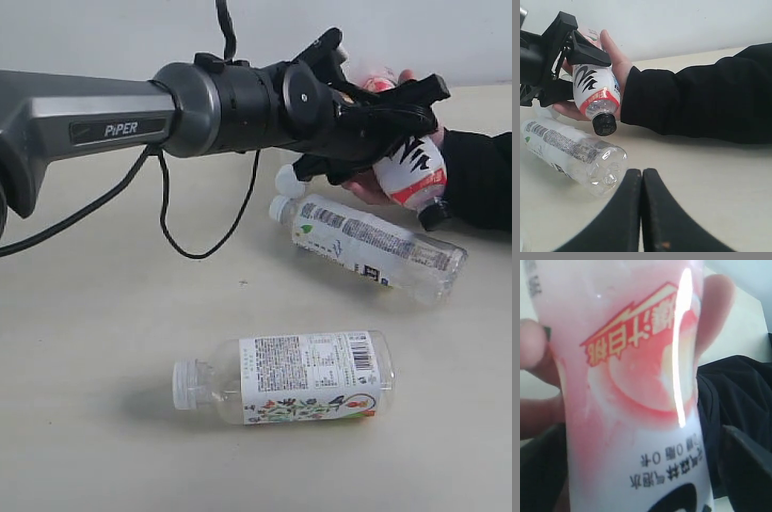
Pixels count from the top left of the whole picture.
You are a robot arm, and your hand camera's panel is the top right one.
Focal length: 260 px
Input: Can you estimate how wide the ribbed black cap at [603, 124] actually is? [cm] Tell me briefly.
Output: I'd estimate 2.5cm.
